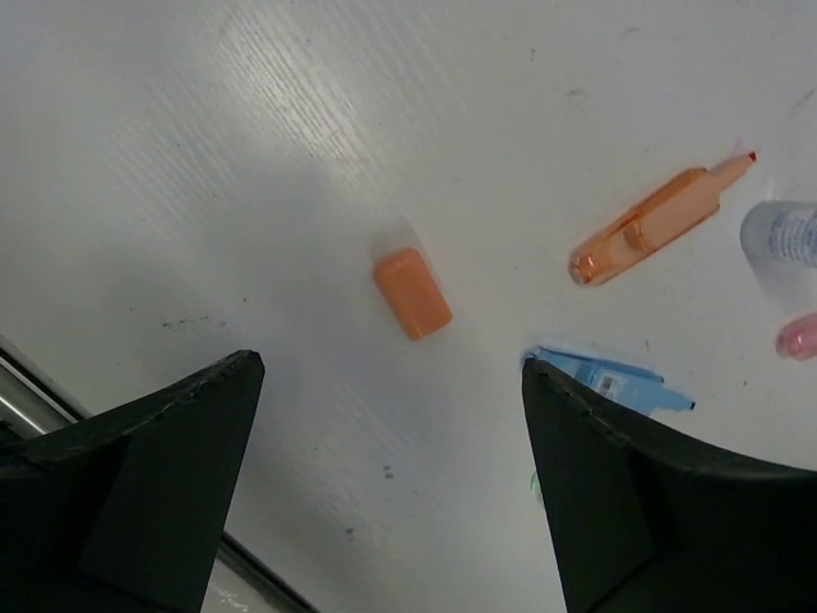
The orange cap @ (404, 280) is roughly 1 inch across.
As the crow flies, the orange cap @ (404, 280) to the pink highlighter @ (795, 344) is 10 inches.
